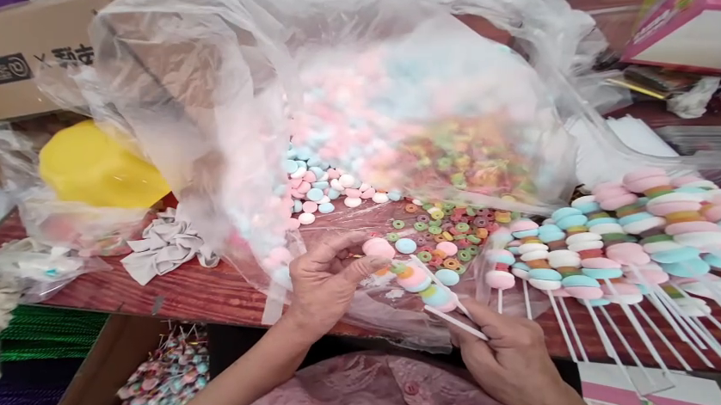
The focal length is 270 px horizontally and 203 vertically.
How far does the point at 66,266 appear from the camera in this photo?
363 mm

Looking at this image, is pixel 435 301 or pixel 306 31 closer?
pixel 435 301

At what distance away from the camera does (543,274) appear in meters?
0.33

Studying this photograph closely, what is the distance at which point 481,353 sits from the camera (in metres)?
0.23

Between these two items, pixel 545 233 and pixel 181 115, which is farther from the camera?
pixel 545 233

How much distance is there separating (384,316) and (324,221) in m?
0.19

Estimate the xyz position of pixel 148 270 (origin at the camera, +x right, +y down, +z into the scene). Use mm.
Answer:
(-323, 138, 363)

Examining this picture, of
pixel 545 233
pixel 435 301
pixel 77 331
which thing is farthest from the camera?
pixel 77 331

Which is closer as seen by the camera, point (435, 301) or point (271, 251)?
point (435, 301)

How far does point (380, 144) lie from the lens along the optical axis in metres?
0.44

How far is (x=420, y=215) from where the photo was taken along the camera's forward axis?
418 mm

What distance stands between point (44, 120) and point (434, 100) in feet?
2.41

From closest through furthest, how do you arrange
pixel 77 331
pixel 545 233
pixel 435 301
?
pixel 435 301
pixel 545 233
pixel 77 331

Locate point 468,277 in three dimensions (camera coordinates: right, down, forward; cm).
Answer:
(12.9, 12.2, 35.3)

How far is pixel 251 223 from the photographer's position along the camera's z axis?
34.5cm

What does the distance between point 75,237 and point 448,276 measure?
53.8 cm

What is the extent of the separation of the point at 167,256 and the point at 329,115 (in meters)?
0.40

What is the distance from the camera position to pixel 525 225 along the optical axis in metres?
0.37

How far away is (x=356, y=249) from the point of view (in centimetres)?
28.7

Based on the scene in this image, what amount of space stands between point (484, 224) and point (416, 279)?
173 mm

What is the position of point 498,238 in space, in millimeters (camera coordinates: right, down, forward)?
(168, 61, 366)

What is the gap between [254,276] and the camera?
33.8 cm

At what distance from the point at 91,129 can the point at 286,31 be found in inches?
13.38
